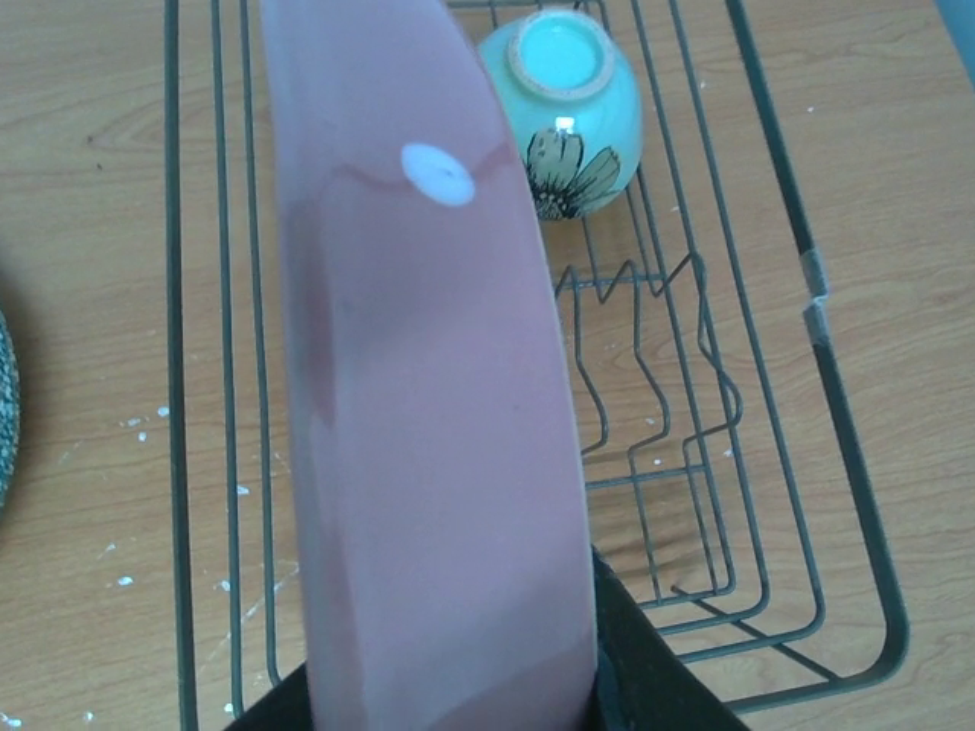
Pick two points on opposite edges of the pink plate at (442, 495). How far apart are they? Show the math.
Actual size ≈ 2.9 cm
Opposite edges: (288, 374), (565, 353)
Size in pixels = √((565 − 288)² + (374 − 353)²) = 278 px
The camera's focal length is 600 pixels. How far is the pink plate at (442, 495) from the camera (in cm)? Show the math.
Depth = focal length × actual size ÷ size in pixels = 600 × 2.9 ÷ 278 = 6.3 cm
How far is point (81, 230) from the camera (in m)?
0.33
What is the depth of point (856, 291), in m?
0.38
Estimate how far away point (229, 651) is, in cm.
28.7
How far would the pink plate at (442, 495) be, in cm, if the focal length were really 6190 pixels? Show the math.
Depth = focal length × actual size ÷ size in pixels = 6190 × 2.9 ÷ 278 = 64.6 cm
